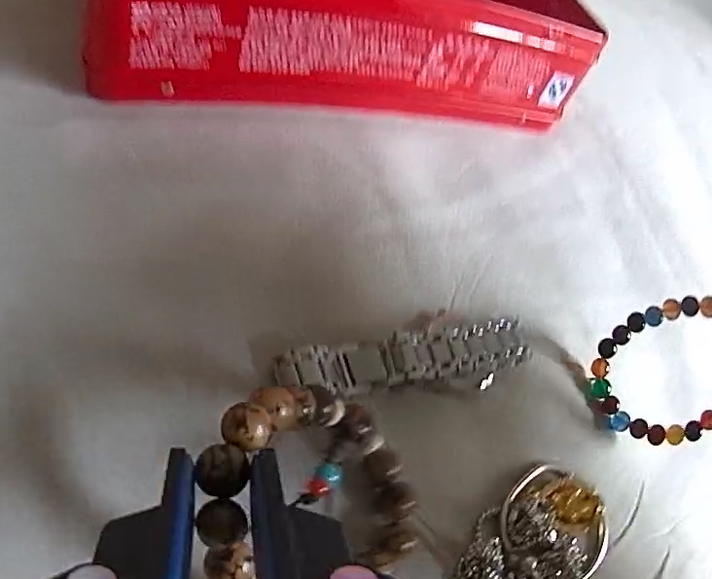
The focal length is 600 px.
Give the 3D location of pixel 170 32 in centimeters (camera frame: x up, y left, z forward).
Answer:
(9.7, 6.5, 20.2)

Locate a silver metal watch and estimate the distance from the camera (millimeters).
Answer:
(404, 358), 189 millimeters

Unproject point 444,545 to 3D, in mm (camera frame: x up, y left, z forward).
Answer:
(-76, -30, 170)

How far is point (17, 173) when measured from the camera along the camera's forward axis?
187 millimetres

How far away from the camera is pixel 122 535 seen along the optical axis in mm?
86

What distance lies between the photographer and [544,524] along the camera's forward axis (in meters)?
0.184

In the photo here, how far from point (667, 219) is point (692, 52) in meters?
0.384

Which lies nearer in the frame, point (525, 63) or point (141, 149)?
point (141, 149)

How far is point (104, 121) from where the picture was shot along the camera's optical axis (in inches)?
8.39

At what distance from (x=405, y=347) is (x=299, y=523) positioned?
0.103 meters

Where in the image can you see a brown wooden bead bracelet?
[365,455]

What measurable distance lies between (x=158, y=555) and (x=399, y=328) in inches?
5.36

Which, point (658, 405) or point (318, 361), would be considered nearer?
point (318, 361)

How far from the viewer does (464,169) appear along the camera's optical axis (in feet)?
0.881

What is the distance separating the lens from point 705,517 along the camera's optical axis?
0.216 meters

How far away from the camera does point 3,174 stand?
0.605 ft

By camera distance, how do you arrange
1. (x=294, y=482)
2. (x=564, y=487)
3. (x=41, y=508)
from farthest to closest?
(x=564, y=487)
(x=294, y=482)
(x=41, y=508)

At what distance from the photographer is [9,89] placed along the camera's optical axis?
20.7 centimetres

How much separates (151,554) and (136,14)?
0.605 ft
